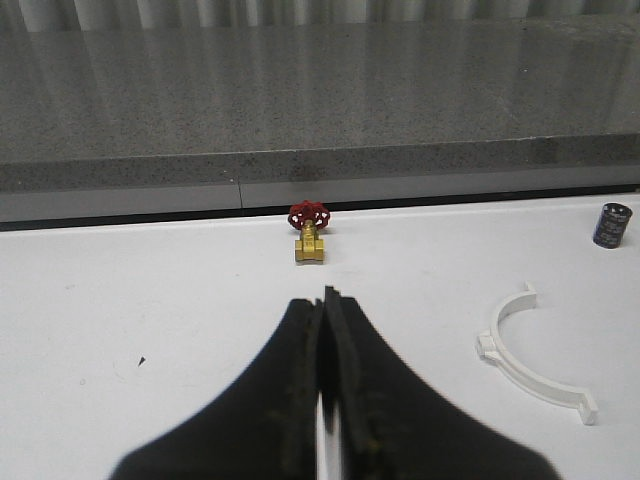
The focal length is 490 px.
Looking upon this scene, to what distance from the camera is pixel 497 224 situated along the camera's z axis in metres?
0.619

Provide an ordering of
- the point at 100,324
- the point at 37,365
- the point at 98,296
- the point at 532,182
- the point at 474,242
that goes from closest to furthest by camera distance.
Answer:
the point at 37,365, the point at 100,324, the point at 98,296, the point at 474,242, the point at 532,182

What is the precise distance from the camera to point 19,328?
49.3cm

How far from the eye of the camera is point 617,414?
1.312ft

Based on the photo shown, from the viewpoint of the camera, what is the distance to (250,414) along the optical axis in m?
0.070

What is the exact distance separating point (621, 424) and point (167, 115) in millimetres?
619

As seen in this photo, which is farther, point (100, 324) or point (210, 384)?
point (100, 324)

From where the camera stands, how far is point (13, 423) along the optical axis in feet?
1.329

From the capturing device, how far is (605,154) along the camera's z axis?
62.8 centimetres

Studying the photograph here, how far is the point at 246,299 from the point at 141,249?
164mm

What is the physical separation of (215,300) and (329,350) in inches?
16.89

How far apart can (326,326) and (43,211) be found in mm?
620

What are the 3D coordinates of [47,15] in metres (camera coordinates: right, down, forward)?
(-0.596, -0.441, 1.078)

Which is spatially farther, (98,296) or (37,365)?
(98,296)

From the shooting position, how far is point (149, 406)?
417 mm

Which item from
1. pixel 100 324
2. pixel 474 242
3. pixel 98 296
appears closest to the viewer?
pixel 100 324

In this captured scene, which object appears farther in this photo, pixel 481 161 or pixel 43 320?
pixel 481 161

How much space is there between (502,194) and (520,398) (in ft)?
1.030

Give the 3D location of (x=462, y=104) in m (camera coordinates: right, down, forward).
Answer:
(0.199, -0.159, 0.690)

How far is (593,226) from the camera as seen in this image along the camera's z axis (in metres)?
0.608

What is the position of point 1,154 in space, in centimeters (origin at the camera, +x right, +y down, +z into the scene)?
(-38.5, -7.6, 59.6)

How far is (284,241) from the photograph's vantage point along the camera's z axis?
60.3cm

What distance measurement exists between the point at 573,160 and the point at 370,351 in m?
0.627
